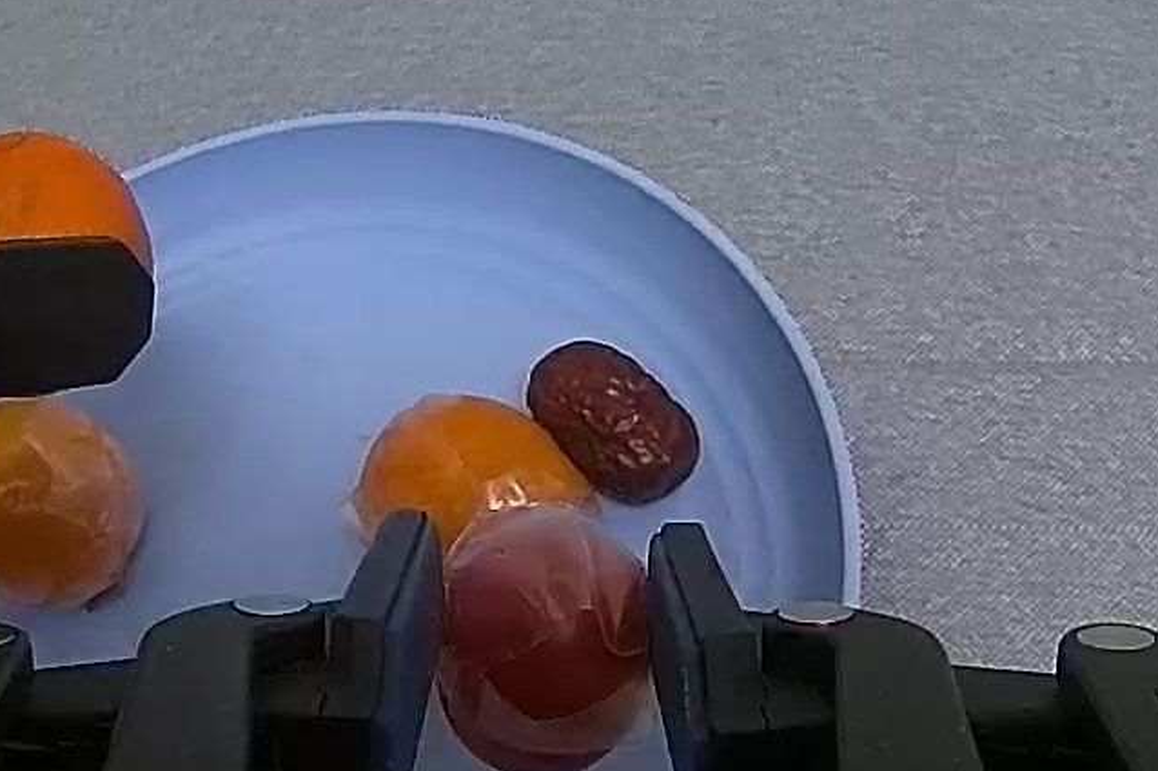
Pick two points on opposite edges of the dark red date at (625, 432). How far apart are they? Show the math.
True size ≈ 3.2 cm
Endpoints: (552, 351), (676, 488)
Size in the image = √((676 − 552)² + (488 − 351)²) = 185 px
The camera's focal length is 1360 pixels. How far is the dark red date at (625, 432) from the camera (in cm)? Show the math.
Depth = focal length × true size ÷ size in the image = 1360 × 3.2 ÷ 185 = 23.5 cm
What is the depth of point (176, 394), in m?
0.265
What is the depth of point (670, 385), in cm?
24.2
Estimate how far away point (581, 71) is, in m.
0.309
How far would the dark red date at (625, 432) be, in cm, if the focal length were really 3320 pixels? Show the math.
Depth = focal length × true size ÷ size in the image = 3320 × 3.2 ÷ 185 = 57.4 cm
